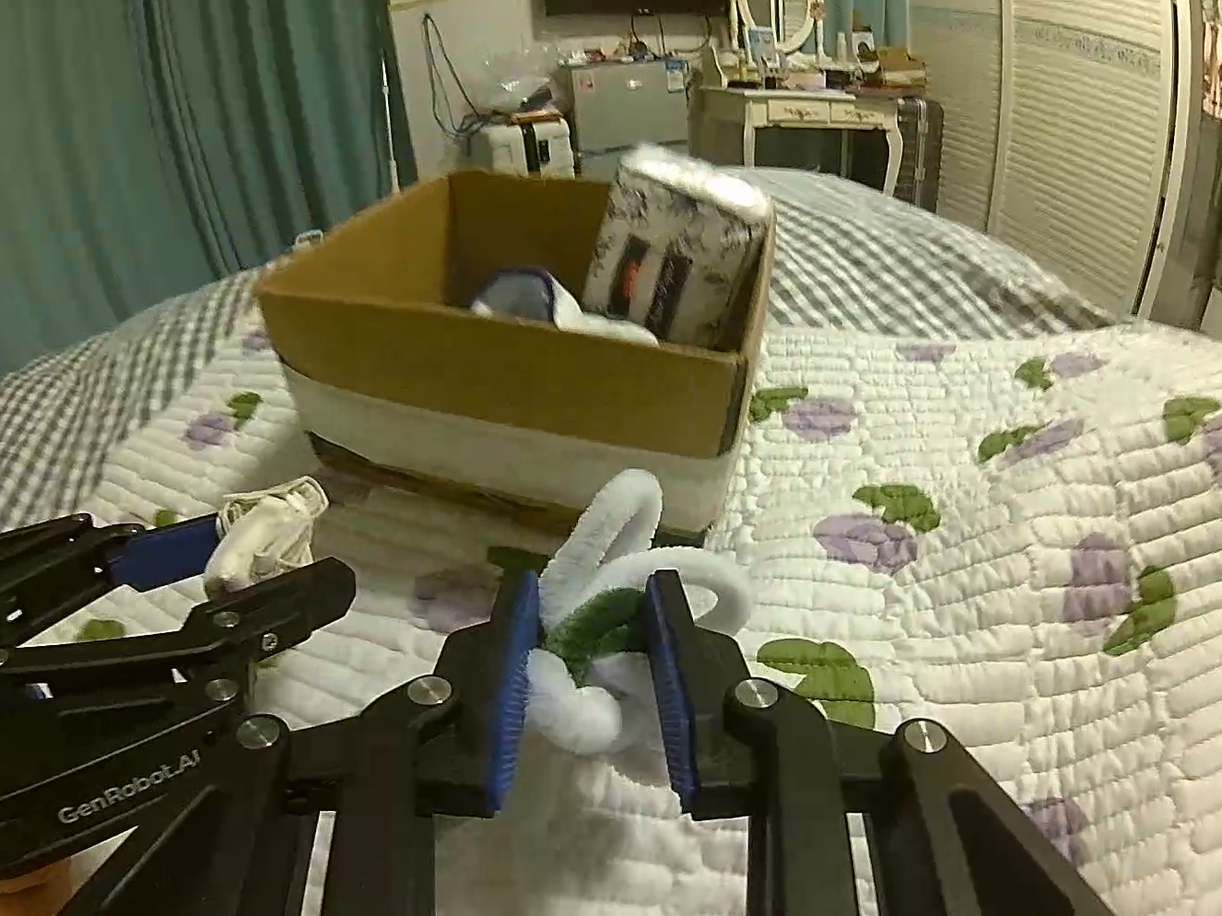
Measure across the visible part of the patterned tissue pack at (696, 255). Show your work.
Physical span: about 9.0 cm
Edge pixels: (599, 227), (761, 274)
Span in pixels = sqrt((761 - 599)^2 + (274 - 227)^2) = 169 px
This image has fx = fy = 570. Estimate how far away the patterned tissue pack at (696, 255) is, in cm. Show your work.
Distance = focal length * physical span / span in pixels = 570 * 9.0 / 169 = 30.4 cm
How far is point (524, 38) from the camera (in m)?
1.673
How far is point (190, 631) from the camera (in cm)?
9.6
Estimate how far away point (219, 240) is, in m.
1.737
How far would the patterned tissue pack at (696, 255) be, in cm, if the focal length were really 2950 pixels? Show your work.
Distance = focal length * physical span / span in pixels = 2950 * 9.0 / 169 = 157.1 cm
